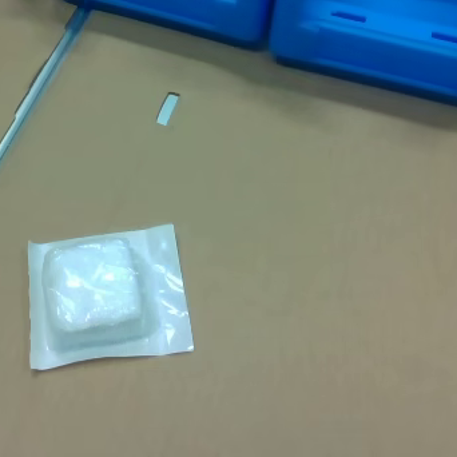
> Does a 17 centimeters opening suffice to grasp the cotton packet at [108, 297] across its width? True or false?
true
